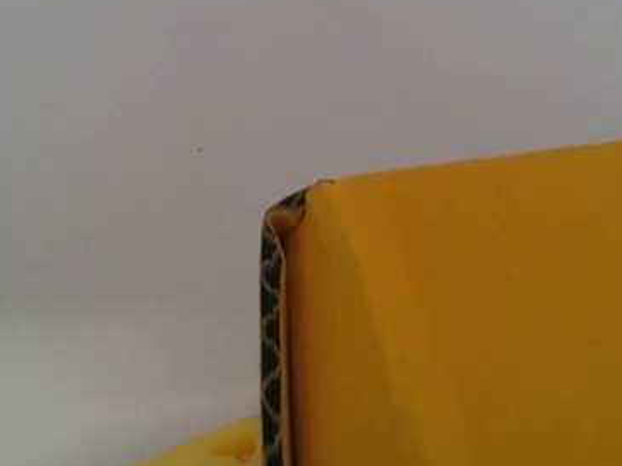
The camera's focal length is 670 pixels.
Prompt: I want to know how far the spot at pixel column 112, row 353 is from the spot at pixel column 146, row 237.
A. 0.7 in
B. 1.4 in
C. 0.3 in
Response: B

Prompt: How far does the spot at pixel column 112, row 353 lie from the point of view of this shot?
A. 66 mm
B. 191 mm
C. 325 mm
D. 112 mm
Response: B

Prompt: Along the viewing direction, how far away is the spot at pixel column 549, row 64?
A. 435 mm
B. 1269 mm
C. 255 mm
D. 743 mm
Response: C

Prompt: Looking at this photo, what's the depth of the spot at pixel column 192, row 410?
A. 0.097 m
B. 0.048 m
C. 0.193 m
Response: C

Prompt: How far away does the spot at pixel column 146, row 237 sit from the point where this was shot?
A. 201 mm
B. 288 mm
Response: A

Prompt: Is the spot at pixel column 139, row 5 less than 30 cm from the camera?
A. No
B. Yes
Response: B

